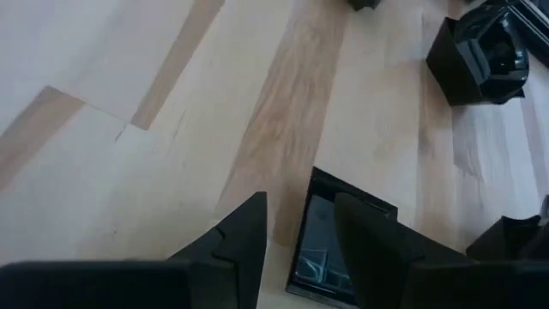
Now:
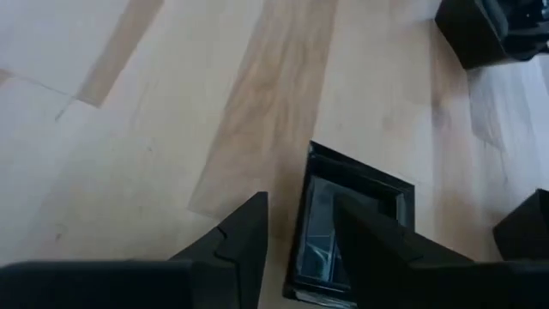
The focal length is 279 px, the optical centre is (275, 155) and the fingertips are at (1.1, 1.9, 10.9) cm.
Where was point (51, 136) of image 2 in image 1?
[109, 154]
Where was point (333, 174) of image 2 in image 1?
[330, 195]
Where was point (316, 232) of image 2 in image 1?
[313, 245]
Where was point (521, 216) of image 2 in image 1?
[488, 239]
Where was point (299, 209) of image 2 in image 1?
[301, 223]
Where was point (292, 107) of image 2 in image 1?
[298, 136]
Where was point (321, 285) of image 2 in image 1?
[316, 285]
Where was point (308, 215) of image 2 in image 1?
[308, 228]
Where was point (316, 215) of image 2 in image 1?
[316, 229]
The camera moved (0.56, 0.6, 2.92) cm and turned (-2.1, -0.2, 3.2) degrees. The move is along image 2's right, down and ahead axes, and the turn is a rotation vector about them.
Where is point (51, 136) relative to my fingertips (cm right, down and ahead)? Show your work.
In image 1: (109, 154)
Lens distortion: small
With the camera's turn undone = (109, 154) rotated by (2.1, 0.2, -3.2) degrees = (110, 153)
Disparity in x = 110 − 51 = 59 px
Pixels from centre = 110 − 275 = -165 px
Depth = (focal length × move right − pixels from centre × move ahead) ÷ disparity = (279 × 0.56 − (-165) × 2.92) ÷ 59 = (156.24 − (-481.8)) ÷ 59 = 638.04 ÷ 59 = 10.8 cm
Right of the camera = (x − centre x) × depth ÷ focal length = (51 − 275) × 10.8 ÷ 279 = -8.7 cm
Down from the camera = (y − centre y) × depth ÷ focal length = (136 − 155) × 10.8 ÷ 279 = -0.7 cm
From the fingertips = (right, down, depth) − fingertips = (-8.7, -0.7, 10.8) − (1.1, 1.9, 10.9) = (-9.8, -2.6, -0.1) cm
Would the fingertips close on that exact spot? no
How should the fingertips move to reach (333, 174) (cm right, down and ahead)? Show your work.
In image 1: (330, 195)
Lens distortion: small
With the camera's turn undone = (330, 195) rotated by (2.1, 0.2, -3.2) degrees = (333, 182)
Disparity in y = 182 − 174 = 8 px, too small to triangulate
Depth ≈ 13.7 cm
Right of the camera = (x − centre x) × depth ÷ focal length = (333 − 275) × 13.7 ÷ 279 = 2.8 cm
Down from the camera = (y − centre y) × depth ÷ focal length = (174 − 155) × 13.7 ÷ 279 = 0.9 cm
From the fingertips = (right, down, depth) − fingertips = (2.8, 0.9, 13.7) − (1.1, 1.9, 10.9) = (1.7, -1.0, 2.8) cm
Would the fingertips close on that exact spot? no
